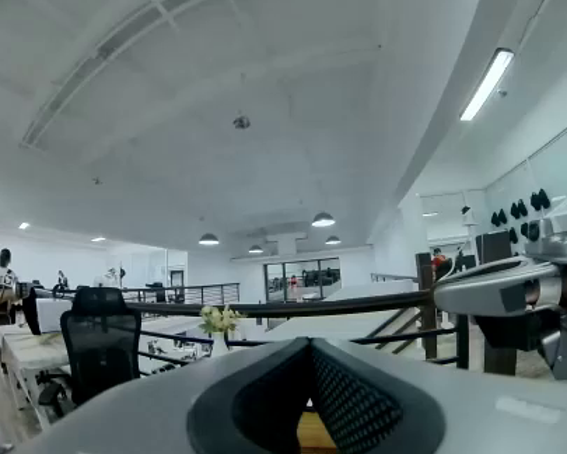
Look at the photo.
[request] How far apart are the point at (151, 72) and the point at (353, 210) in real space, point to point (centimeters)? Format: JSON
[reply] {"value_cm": 471}
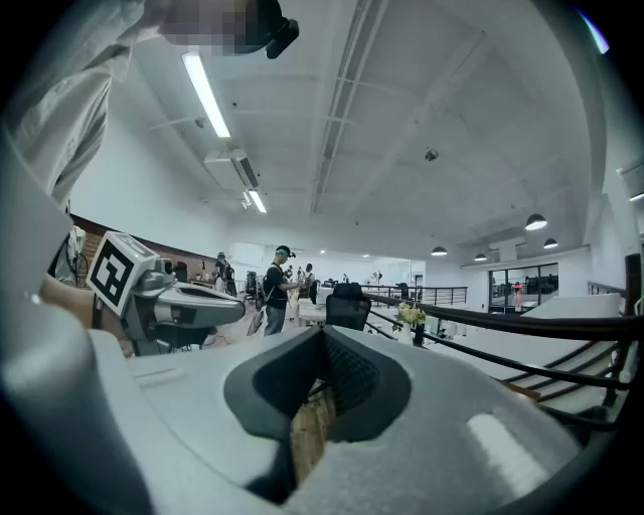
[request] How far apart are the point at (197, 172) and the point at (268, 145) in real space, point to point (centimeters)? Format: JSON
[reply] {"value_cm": 171}
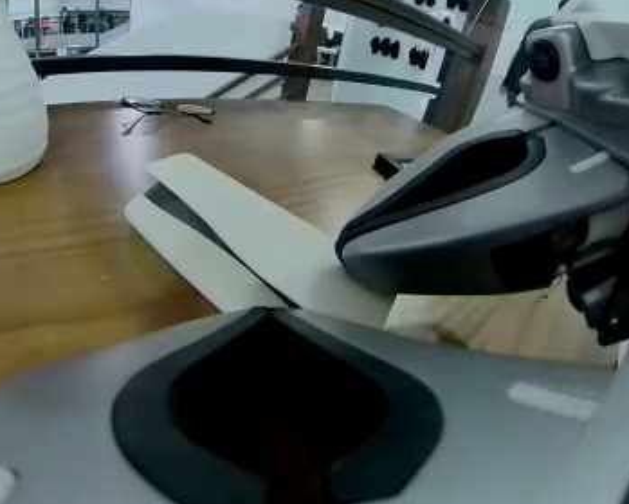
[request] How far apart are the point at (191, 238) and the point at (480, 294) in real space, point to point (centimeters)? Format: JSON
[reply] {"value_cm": 14}
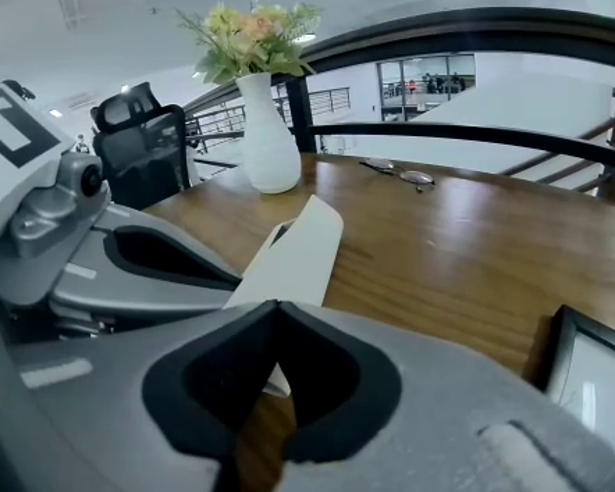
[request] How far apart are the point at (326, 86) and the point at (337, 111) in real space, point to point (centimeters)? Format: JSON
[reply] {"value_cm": 79}
